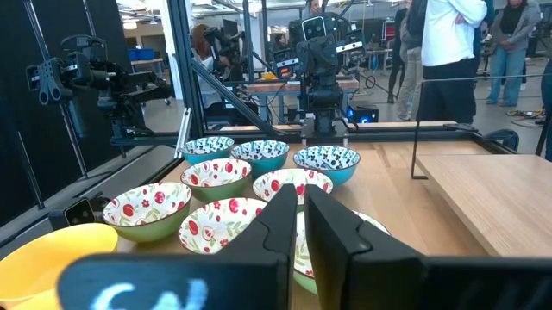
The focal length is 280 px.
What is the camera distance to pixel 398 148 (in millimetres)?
684

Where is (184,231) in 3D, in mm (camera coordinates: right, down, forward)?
(-121, 101, 370)

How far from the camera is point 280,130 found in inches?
32.04

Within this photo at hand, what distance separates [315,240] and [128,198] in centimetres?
41.7

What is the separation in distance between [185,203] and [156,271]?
37.6cm

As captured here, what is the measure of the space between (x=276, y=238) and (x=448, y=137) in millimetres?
833

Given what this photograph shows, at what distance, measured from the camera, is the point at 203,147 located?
0.659 meters

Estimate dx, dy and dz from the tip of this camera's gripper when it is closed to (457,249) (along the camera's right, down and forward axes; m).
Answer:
(0.230, 0.107, 0.259)

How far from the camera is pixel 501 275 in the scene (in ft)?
0.114

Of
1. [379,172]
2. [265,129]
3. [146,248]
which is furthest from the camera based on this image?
[265,129]

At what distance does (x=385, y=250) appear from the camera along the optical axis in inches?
2.39

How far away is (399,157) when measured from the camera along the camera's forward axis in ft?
2.088

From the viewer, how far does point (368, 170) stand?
1.934 ft

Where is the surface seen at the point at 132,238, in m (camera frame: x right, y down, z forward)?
(-0.189, 0.111, 0.369)

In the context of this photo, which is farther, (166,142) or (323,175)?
(166,142)

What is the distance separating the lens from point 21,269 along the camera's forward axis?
12.12 inches

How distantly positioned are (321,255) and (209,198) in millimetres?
400

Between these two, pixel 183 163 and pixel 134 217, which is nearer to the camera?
pixel 134 217

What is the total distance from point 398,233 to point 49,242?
45.7 centimetres

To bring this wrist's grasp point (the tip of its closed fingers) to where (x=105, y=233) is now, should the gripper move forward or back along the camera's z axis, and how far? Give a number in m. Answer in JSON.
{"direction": "forward", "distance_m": 0.237}

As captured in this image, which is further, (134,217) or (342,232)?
(134,217)

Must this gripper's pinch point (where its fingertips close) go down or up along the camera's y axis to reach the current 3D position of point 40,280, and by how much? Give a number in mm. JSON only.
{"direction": "down", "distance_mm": 126}

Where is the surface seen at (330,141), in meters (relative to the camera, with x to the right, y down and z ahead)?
(0.146, -0.035, 0.751)

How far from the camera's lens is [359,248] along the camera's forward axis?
0.062 m

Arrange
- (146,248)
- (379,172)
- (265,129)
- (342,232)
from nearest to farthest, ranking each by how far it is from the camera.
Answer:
(342,232) < (146,248) < (379,172) < (265,129)

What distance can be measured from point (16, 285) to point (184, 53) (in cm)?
60.7

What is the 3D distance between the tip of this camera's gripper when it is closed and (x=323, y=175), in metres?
0.376
